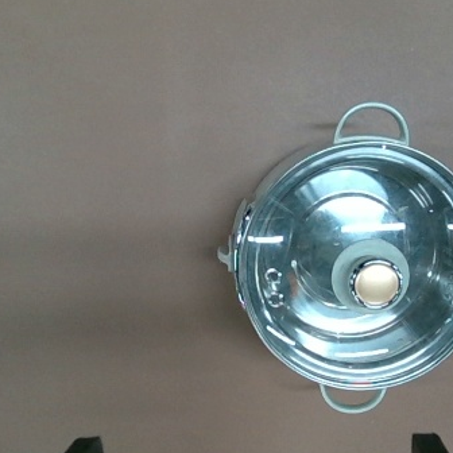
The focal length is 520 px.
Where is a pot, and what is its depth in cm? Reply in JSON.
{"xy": [360, 273], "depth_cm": 45.1}
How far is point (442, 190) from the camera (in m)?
0.51
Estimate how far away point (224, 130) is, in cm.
59.2
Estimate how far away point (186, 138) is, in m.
0.59
